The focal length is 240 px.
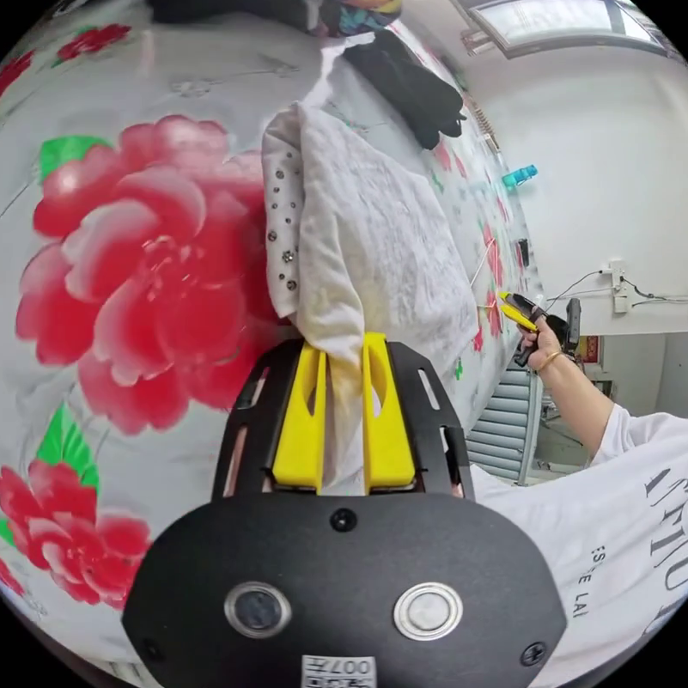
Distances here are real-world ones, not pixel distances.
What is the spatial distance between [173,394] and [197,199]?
0.370 ft

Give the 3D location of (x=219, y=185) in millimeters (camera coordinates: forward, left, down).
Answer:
(122, 80, -100)

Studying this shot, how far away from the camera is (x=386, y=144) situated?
0.250 meters

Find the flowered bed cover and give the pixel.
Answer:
(132,258)

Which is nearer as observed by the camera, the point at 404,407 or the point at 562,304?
the point at 404,407

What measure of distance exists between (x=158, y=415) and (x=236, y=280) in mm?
88

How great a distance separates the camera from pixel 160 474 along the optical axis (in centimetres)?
9.8

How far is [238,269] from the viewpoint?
133 mm

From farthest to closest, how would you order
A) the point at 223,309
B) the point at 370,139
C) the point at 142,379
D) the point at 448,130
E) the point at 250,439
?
the point at 448,130
the point at 370,139
the point at 223,309
the point at 142,379
the point at 250,439

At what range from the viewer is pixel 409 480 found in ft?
0.204

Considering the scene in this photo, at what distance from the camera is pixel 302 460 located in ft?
0.217

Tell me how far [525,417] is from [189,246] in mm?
1778

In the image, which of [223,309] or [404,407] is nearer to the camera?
[404,407]

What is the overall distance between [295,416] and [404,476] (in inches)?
1.57

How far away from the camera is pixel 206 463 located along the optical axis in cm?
11.7

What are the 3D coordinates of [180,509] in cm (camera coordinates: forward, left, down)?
(10.4, 9.6, 9.9)

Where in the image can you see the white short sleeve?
(362, 230)

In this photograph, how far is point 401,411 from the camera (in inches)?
3.22

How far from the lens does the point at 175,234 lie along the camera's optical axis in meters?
0.107
